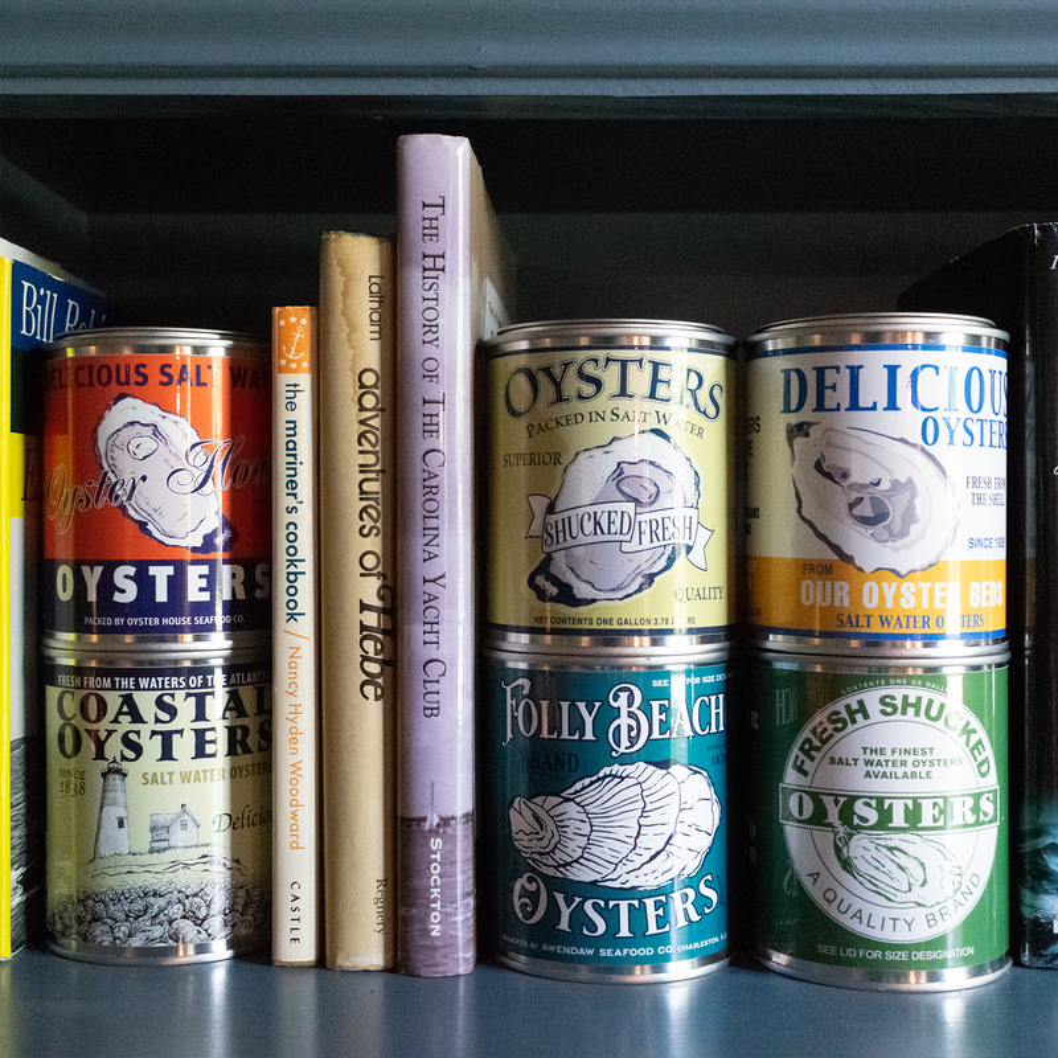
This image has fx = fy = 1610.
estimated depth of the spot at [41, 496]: 57.2 cm
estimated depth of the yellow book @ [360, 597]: 53.3 cm
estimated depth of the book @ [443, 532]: 52.8 cm
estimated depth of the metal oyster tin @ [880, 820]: 52.3 cm
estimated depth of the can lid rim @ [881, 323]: 52.3 cm
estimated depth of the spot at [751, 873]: 55.1 cm
